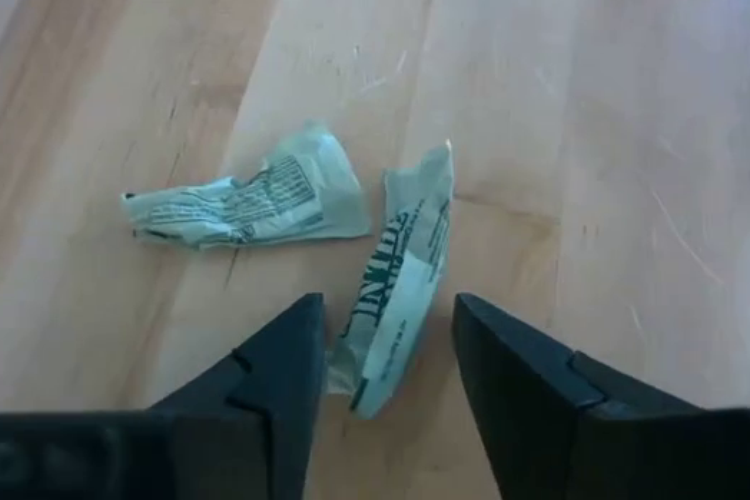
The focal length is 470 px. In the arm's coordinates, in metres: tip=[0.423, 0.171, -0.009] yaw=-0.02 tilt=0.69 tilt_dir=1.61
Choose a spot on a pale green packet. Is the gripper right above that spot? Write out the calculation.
Pale green packet: at (298, 204)
Spot straight below the gripper: (401, 319)
Offset right in the picture ≈ -0.025 m
Offset up in the picture ≈ 0.026 m
Picture right, in the arm's axes = (cos(yaw), sin(yaw)) = (cos(-0.02), sin(-0.02)) = (1.000, -0.020)
Picture up, in the arm's axes = (-sin(yaw), cos(yaw)) = (0.020, 1.000)
Move = offset right · picture right + offset up · picture up = -0.025 · (1.000, -0.020) + 0.026 · (0.020, 1.000) = (-0.024, 0.026) m
Target = tip + move = (0.423, 0.171) + (-0.024, 0.026) = (0.399, 0.197) m
Length of the move = √((-0.024)² + 0.026²) = 0.035 m
Lined up (within 0.02 m)? 0.035 ≥ 0.02, so no
